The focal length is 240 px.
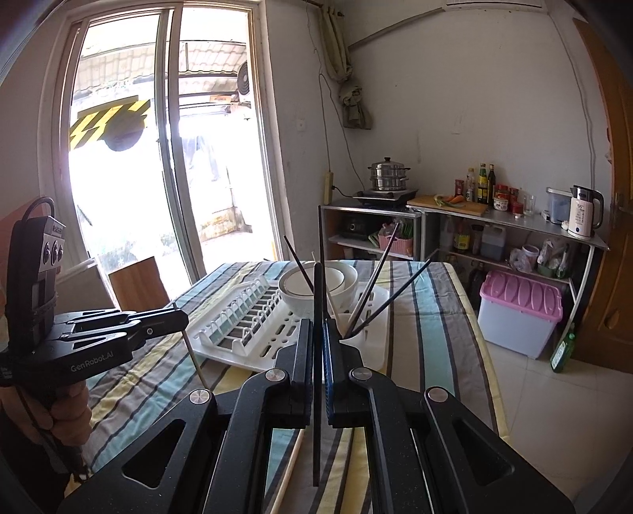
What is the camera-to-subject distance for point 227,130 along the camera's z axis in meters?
2.828

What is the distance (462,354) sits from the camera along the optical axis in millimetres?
328

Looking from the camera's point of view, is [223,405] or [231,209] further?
[231,209]

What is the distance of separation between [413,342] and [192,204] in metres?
1.274

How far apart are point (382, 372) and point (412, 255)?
1.170 m

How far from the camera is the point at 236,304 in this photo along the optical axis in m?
0.531

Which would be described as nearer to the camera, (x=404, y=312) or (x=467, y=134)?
(x=404, y=312)

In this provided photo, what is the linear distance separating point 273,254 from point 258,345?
146.0 cm

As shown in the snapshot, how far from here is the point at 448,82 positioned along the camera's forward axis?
1108 mm

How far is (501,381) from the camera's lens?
2.826ft

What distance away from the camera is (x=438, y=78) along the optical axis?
1147 mm

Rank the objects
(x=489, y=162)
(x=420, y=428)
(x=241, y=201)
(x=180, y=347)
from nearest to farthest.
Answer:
(x=420, y=428)
(x=180, y=347)
(x=489, y=162)
(x=241, y=201)

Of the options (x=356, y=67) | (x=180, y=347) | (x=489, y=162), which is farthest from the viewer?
(x=356, y=67)

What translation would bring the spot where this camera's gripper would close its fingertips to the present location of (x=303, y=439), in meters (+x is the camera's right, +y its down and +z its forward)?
(-0.015, 0.179, 0.115)

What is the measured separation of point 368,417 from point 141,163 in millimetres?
1450

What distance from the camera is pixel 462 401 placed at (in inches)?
9.83

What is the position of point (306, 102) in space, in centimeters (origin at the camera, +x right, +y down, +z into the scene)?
(-6.0, -110.8, 139.4)

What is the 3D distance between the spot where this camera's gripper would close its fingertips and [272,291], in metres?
0.479

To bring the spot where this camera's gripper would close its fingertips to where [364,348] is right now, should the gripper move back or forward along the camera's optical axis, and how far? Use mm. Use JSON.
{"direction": "forward", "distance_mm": 210}

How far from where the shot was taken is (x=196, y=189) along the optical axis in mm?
2644

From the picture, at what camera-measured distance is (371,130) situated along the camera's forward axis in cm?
168.6

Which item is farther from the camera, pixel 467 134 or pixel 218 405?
pixel 467 134

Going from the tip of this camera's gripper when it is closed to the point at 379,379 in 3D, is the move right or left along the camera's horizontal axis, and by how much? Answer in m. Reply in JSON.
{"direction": "right", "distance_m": 0.021}

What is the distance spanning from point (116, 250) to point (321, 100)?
1.636 meters

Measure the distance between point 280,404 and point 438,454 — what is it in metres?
0.051

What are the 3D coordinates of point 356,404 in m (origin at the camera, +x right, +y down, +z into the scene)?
(0.013, 0.045, 0.069)

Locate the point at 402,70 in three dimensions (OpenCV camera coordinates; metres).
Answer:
(0.652, -1.443, 1.282)
